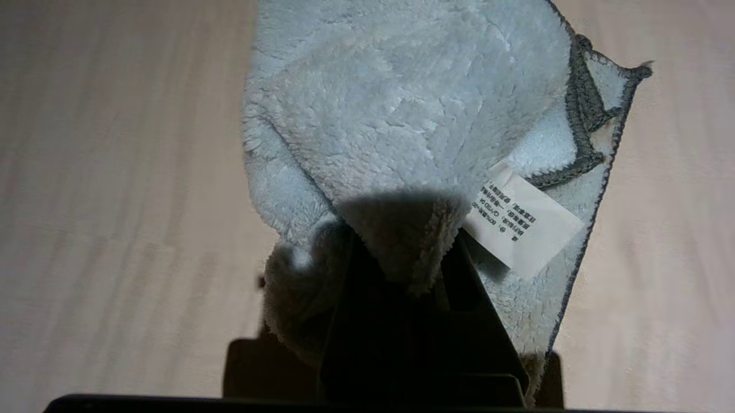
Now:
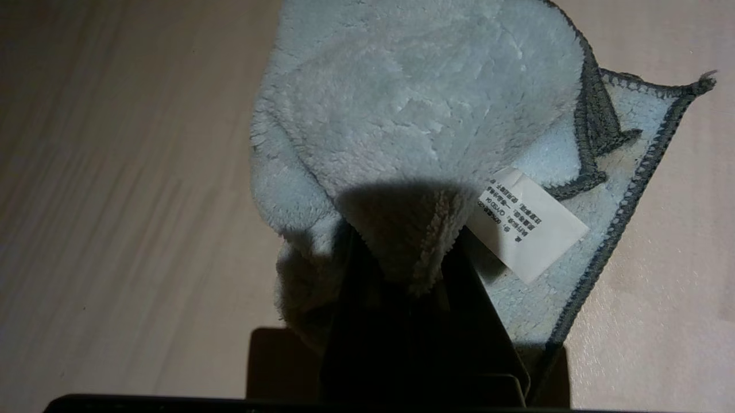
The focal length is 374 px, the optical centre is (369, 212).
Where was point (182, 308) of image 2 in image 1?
out of view
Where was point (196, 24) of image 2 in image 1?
out of view
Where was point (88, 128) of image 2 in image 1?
out of view
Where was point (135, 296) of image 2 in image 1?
out of view
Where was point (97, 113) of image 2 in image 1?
out of view
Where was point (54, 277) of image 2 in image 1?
out of view
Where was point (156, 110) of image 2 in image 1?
out of view
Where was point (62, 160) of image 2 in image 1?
out of view
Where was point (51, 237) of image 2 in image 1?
out of view
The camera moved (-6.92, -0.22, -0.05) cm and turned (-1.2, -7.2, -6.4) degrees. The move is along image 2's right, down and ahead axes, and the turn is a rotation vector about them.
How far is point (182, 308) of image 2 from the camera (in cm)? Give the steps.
Same point in image 1: out of view, so can't triangulate
Depth ≈ 15.0 cm
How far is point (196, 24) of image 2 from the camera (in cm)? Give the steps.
Same point in image 1: out of view, so can't triangulate
Depth ≈ 17.7 cm
